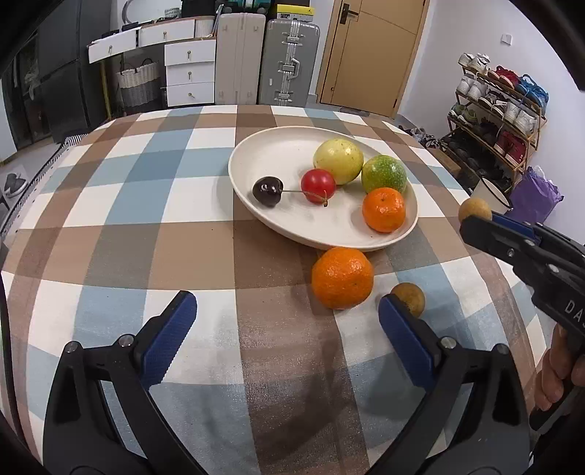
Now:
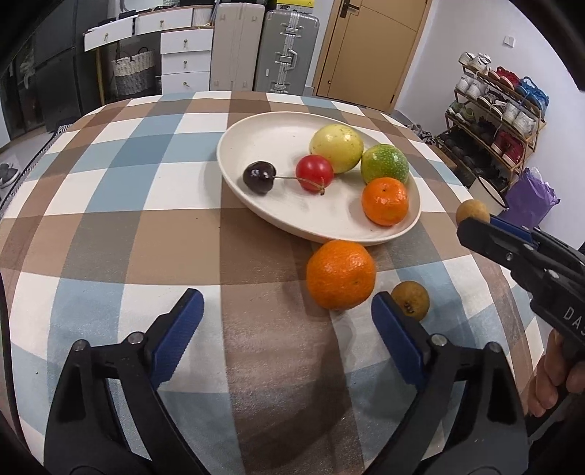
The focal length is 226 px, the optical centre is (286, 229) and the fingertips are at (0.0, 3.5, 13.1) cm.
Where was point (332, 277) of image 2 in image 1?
[334, 280]
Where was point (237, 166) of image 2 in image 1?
[247, 181]
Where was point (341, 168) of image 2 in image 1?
[342, 180]
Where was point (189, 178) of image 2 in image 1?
[203, 192]
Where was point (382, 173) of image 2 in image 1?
[381, 183]
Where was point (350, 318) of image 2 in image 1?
[352, 316]
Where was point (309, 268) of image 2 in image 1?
[314, 272]
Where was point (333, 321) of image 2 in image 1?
[336, 319]
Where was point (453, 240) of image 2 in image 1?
[452, 243]
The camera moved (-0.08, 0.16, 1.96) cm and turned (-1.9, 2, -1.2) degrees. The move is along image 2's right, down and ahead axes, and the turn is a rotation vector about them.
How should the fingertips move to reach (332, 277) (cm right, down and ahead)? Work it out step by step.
In image 1: (334, 280)
Lens distortion: small
Without the rotation = (334, 280) rotated by (1.9, -2, 1.2) degrees = (325, 273)
Parallax in x = 325 - 332 = -7 px, too small to triangulate
Depth ~ 12.6 cm
Right of the camera ~ 2.7 cm
Down from the camera ~ 2.8 cm
Offset = (right, down, depth) - fingertips = (2.7, 2.8, 12.6) - (0.0, 3.5, 13.1) = (2.7, -0.7, -0.5) cm
Would closing now pinch that exact spot? maybe
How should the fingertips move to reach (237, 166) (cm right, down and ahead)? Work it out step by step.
In image 1: (247, 181)
Lens distortion: small
Without the rotation = (247, 181) rotated by (1.9, -2, 1.2) degrees = (240, 172)
Parallax in y = 172 - 166 = 6 px, too small to triangulate
Depth ~ 21.4 cm
Right of the camera ~ -4.8 cm
Down from the camera ~ -6.2 cm
Offset = (right, down, depth) - fingertips = (-4.8, -6.2, 21.4) - (0.0, 3.5, 13.1) = (-4.8, -9.7, 8.3) cm
Would closing now pinch that exact spot? no
